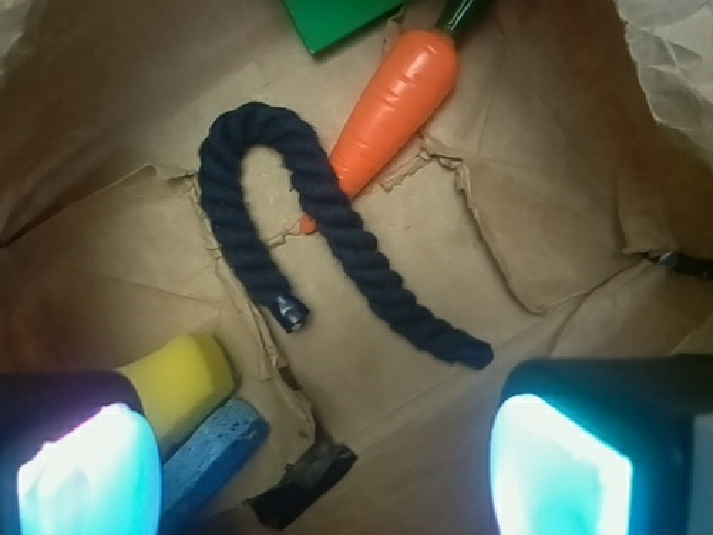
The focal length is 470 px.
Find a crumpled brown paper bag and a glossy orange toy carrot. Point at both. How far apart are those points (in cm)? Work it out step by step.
Crumpled brown paper bag: at (558, 234), depth ~ 20.0 cm
Glossy orange toy carrot: at (397, 111), depth ~ 18.5 cm
Difference in the image plane ~ 8.7 cm
Depth difference = 20.0 - 18.5 = 1.5 cm
Total distance = sqrt(difference in the image plane**2 + depth difference**2) = sqrt(8.7**2 + 1.5**2) = 8.8 cm
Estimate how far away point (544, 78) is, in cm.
19.7
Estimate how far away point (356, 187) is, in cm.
19.7
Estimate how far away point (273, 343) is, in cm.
20.2
